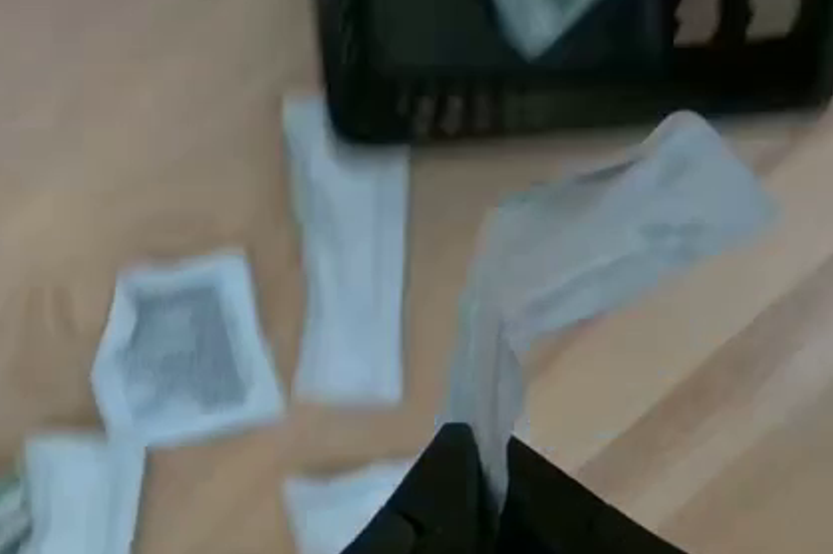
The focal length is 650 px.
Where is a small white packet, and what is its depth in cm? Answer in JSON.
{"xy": [184, 367], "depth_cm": 18.8}
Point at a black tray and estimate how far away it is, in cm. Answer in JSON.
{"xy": [427, 74], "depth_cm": 17.0}
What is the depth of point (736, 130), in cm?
19.5
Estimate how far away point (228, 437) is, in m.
0.200
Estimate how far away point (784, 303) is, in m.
0.220
